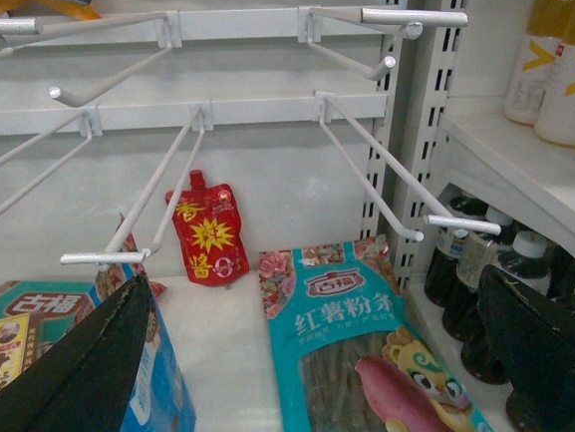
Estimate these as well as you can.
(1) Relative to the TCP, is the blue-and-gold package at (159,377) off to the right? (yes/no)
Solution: no
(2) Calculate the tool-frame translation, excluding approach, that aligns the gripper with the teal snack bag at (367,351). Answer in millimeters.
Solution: right: 91 millimeters; down: 287 millimeters
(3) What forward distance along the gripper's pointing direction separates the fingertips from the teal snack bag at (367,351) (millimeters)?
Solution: 214 millimeters
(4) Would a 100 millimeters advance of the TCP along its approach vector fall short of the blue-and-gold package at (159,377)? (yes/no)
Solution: yes
